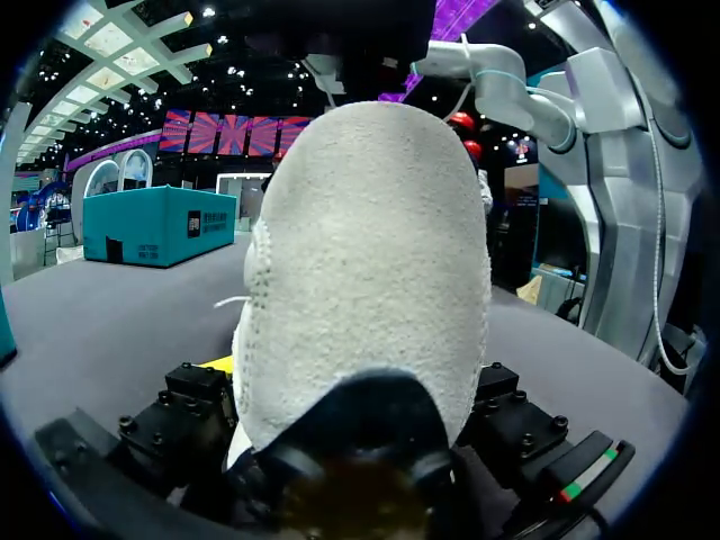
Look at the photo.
**Question:** ok so point (516, 317) and point (541, 262), which one is further away from the camera in this shot
Answer in a sentence.
**Answer:** Point (541, 262) is the farther one.

**Question:** camera to point (161, 158) longer than camera to point (444, 240)? Write 1 for yes and 0 for no.
**Answer:** 1

**Question:** Tell me how far into the scene point (233, 158) sits, measured from the camera. Tell me briefly.
**Answer:** About 15.9 ft.

